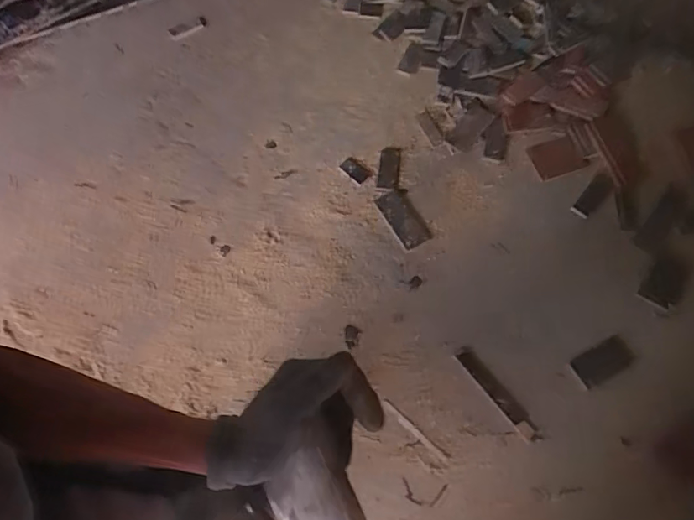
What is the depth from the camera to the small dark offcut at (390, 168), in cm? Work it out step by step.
Opposite edges: (392, 146), (387, 189)
Actual size parallel to the image plane ~ 14.6 cm
Size in pixels = sqrt((392 - 387)**2 + (189 - 146)**2) = 43 px
Focal length ~ 500 px
Depth = focal length * actual size / size in pixels = 500 * 14.6 / 43 = 169.8 cm
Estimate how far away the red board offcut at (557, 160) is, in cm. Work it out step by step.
Opposite edges: (532, 165), (579, 149)
Actual size parallel to the image plane ~ 16.9 cm
Size in pixels = sqrt((579 - 532)**2 + (165 - 149)**2) = 50 px
Depth = focal length * actual size / size in pixels = 500 * 16.9 / 50 = 169.0 cm
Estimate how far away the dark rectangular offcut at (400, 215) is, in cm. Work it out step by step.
Opposite edges: (387, 191), (421, 244)
Actual size parallel to the image plane ~ 20.5 cm
Size in pixels = sqrt((421 - 387)**2 + (244 - 191)**2) = 63 px
Depth = focal length * actual size / size in pixels = 500 * 20.5 / 63 = 162.7 cm
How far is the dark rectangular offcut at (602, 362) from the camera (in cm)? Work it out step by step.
Opposite edges: (576, 377), (629, 346)
Actual size parallel to the image plane ~ 17.5 cm
Size in pixels = sqrt((629 - 576)**2 + (377 - 346)**2) = 61 px
Depth = focal length * actual size / size in pixels = 500 * 17.5 / 61 = 143.4 cm
